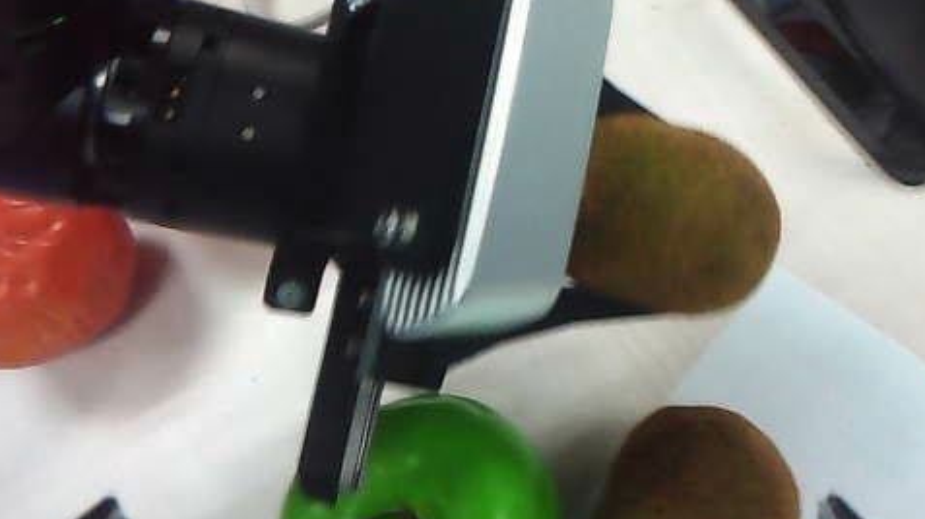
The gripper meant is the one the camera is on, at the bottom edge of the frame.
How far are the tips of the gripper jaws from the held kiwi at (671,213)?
Approx. 13.1 centimetres.

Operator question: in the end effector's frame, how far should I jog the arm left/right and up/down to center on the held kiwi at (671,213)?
Right: 3.6 centimetres, down: 4.2 centimetres.

